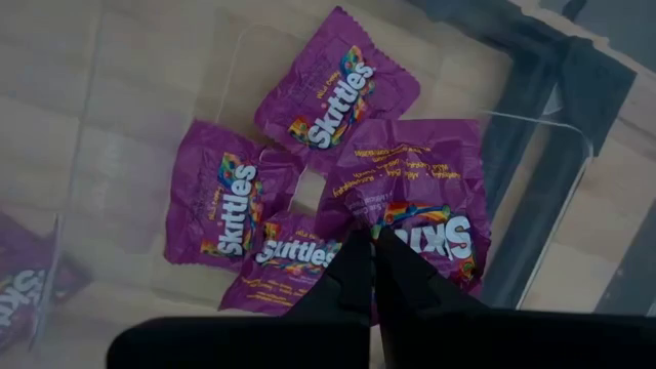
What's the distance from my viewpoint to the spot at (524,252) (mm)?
I'd estimate 252 mm.

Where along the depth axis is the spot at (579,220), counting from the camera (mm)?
277 mm from the camera.

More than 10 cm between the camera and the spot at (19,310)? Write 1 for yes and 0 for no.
1

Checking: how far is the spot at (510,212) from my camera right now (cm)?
It's about 25.8 cm away.

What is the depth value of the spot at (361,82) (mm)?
Somewhere near 195 mm.

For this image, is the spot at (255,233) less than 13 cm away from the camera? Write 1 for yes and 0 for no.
0

